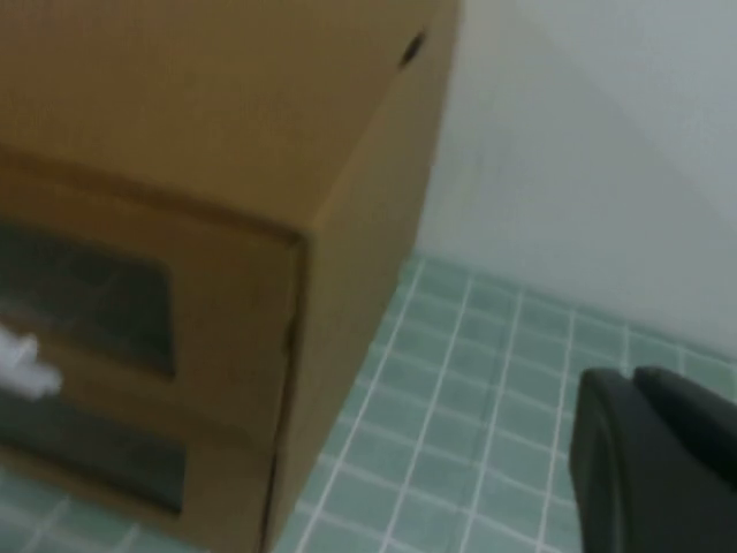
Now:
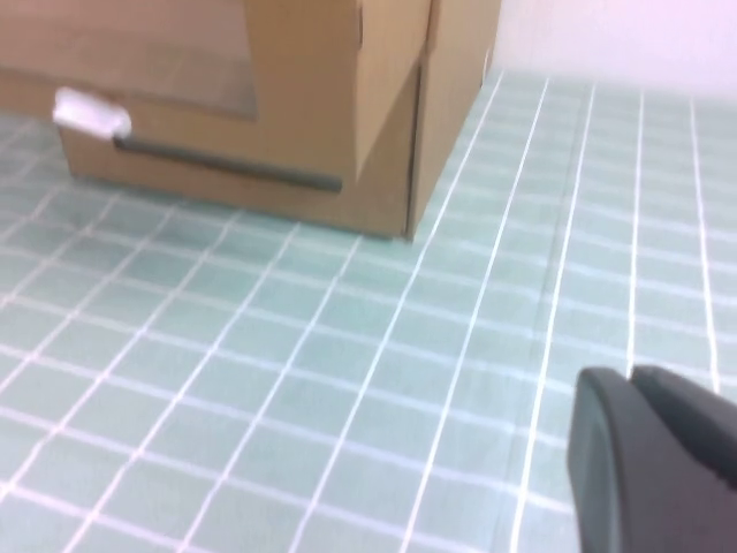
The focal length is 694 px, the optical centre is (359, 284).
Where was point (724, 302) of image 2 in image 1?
out of view
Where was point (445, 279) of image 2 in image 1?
out of view
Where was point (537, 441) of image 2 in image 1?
out of view
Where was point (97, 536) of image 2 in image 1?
out of view
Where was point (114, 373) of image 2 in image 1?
out of view
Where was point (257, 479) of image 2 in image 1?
out of view
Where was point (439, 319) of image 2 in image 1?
out of view
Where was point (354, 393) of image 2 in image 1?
out of view
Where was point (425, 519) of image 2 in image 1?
out of view
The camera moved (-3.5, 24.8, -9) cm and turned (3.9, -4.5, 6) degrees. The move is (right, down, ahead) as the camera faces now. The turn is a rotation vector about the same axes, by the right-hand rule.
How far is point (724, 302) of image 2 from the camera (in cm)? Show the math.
In image 1: out of view, so can't triangulate
Estimated depth ≈ 46.2 cm
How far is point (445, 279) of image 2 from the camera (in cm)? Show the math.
In image 1: out of view, so can't triangulate
Estimated depth ≈ 47.4 cm
